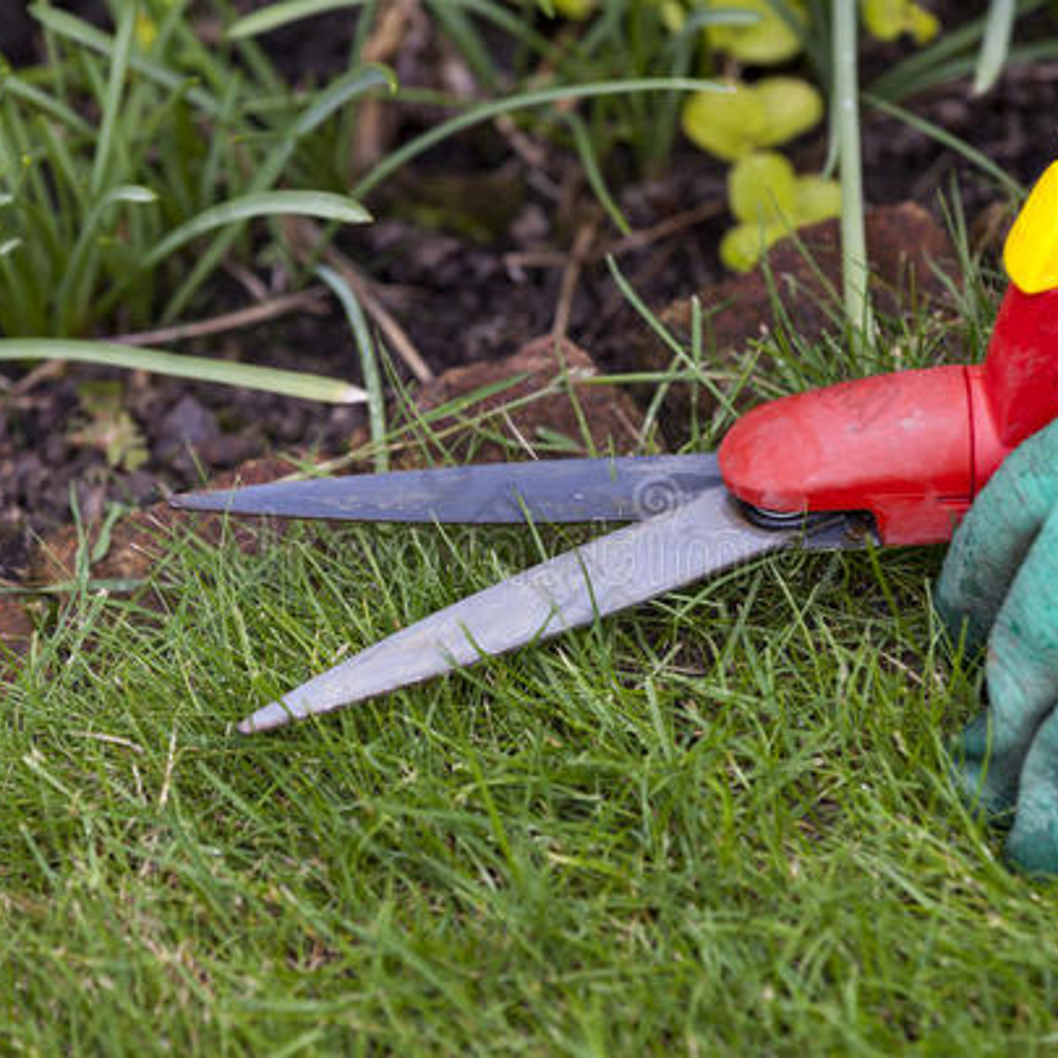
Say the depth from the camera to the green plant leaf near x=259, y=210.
roughly 664 millimetres

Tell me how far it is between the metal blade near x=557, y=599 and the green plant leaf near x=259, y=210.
roughly 163 millimetres

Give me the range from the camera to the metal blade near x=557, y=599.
roughly 567 millimetres

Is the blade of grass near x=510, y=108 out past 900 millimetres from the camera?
no

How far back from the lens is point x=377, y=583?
roughly 614 millimetres

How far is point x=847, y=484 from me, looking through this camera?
roughly 546 millimetres

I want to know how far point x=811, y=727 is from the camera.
roughly 573 millimetres

